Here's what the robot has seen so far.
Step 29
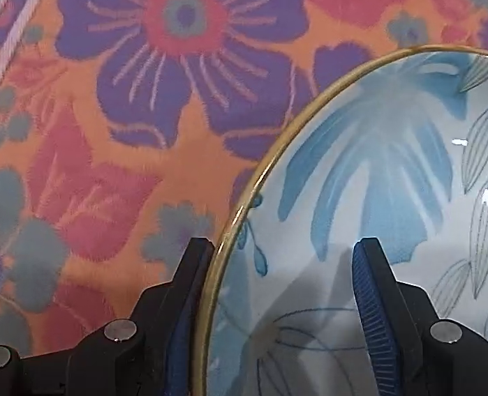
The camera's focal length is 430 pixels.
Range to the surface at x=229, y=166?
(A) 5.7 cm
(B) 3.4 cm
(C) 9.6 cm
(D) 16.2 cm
(D)
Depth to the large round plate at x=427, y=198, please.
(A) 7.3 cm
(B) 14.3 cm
(B)
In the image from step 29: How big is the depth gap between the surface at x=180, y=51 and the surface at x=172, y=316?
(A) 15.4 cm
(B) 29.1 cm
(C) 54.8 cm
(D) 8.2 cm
(D)
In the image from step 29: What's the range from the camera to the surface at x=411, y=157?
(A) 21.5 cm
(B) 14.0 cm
(B)
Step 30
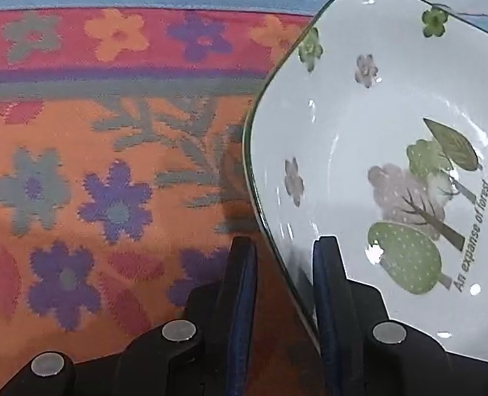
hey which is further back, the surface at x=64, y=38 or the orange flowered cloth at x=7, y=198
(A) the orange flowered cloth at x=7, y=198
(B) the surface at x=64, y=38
(B)
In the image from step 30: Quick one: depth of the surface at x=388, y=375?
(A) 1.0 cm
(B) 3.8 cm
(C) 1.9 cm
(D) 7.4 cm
(D)
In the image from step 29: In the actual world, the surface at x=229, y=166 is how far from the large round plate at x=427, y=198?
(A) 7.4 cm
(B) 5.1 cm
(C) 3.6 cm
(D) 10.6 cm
(A)
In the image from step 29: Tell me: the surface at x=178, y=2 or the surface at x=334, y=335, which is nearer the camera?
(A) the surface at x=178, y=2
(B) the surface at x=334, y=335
(B)
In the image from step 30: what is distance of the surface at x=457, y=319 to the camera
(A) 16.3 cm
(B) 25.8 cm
(A)
